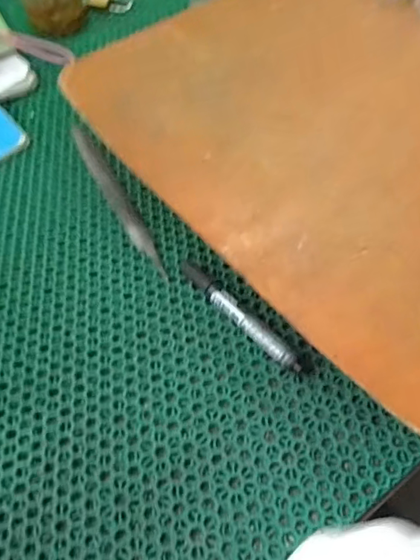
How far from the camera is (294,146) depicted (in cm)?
42.1

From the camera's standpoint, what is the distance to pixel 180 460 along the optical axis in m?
0.35

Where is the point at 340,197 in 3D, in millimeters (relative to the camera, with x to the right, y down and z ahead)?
(105, -65, 383)

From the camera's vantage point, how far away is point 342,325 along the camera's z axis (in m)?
0.32

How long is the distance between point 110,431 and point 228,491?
10.0cm

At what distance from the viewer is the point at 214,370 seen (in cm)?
38.3

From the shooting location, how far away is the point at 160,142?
1.441 ft

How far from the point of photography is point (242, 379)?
0.38 meters

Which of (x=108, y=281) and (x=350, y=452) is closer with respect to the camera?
(x=350, y=452)

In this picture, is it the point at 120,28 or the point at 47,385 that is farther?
the point at 120,28

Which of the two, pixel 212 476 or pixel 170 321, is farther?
pixel 170 321

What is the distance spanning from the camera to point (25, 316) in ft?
1.41

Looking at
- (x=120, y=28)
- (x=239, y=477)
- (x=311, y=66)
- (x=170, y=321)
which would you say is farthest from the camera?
(x=120, y=28)

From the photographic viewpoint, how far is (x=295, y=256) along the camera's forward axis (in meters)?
0.35

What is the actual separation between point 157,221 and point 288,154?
14.4 cm

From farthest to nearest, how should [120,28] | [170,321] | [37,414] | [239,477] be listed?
[120,28], [170,321], [37,414], [239,477]

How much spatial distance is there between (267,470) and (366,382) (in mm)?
102

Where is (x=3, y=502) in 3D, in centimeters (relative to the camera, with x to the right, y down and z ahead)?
(-14.5, 15.9, 34.0)

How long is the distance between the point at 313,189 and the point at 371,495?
238 mm

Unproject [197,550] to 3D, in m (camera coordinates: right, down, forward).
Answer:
(-0.008, 0.183, 0.310)

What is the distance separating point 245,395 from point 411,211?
19.3 cm

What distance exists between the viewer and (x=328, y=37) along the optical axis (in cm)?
51.1

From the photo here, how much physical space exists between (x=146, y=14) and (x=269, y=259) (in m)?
0.51
